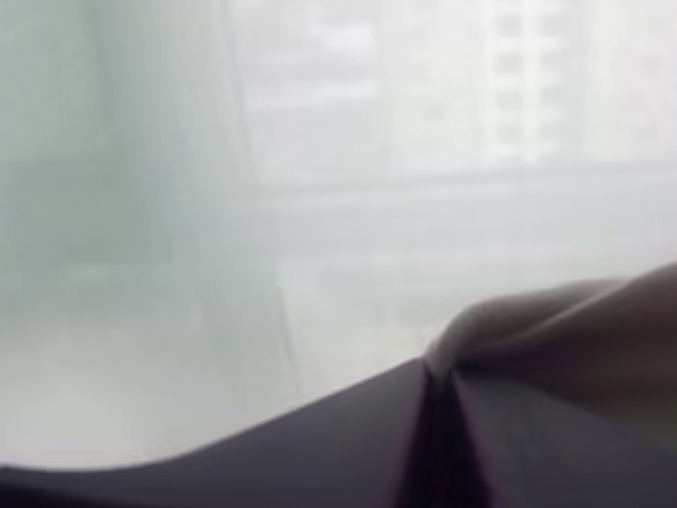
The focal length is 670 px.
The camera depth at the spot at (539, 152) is 629 mm.
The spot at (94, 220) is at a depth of 690 mm.
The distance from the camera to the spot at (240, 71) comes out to 607 mm.
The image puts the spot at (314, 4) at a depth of 573 mm.
